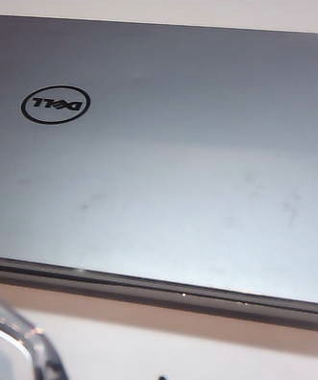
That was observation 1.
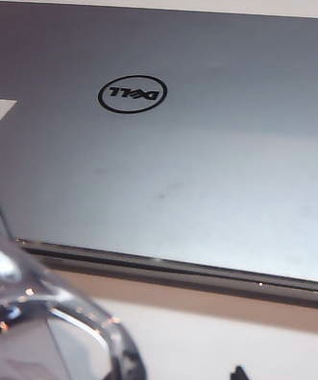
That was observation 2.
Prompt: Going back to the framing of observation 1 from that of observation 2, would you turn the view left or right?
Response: Right

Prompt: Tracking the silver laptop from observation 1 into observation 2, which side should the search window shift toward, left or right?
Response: Right

